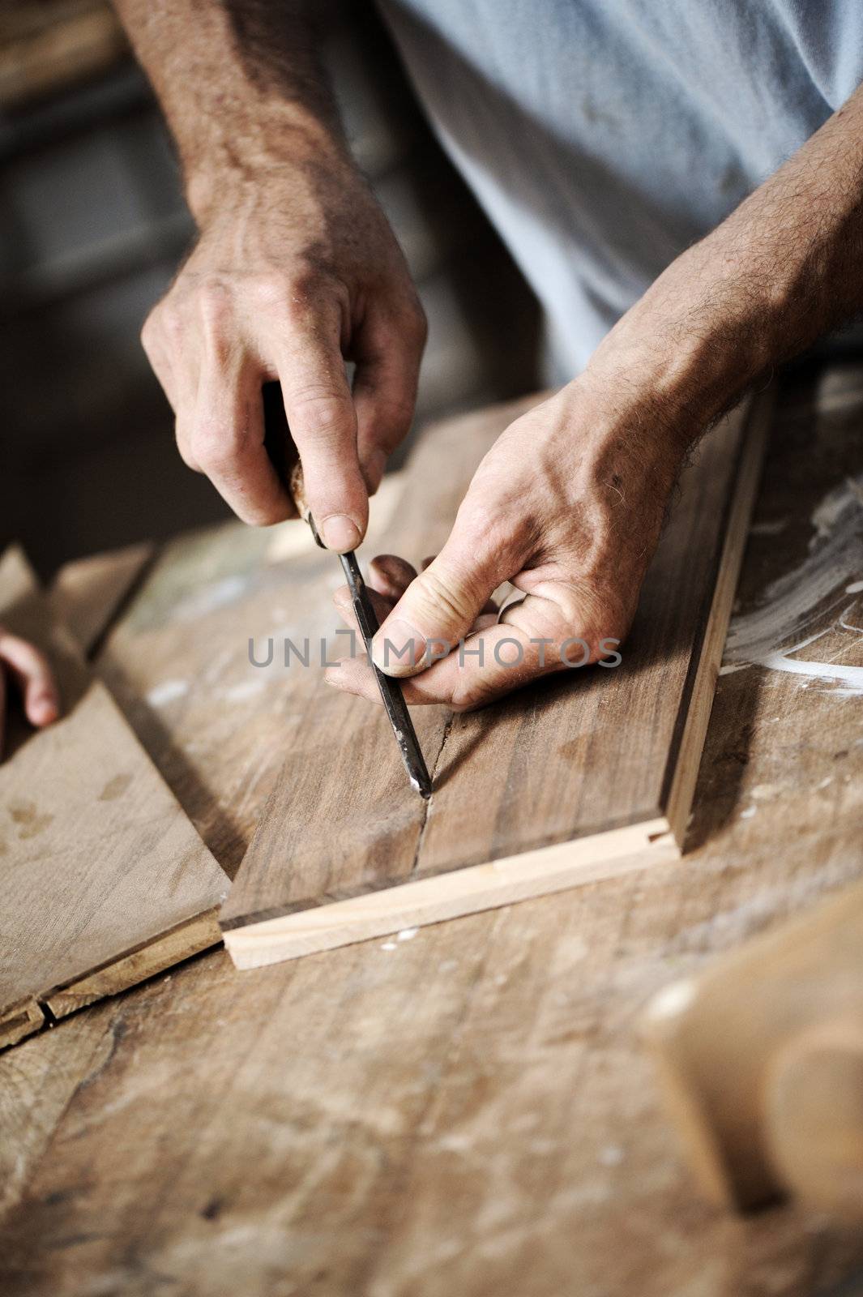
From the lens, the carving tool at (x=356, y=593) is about 672 millimetres away.
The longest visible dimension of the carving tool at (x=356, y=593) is 187 millimetres.
